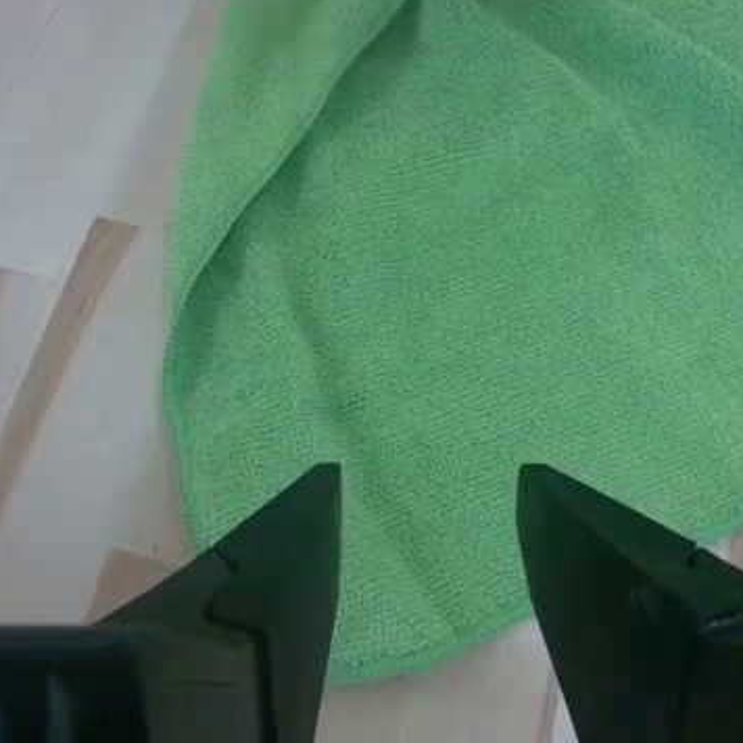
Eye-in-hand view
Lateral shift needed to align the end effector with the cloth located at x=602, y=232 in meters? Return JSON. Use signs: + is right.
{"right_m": 0.070}
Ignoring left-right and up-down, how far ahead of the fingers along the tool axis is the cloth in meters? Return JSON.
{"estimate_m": 0.138}
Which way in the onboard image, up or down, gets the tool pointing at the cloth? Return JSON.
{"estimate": "up"}
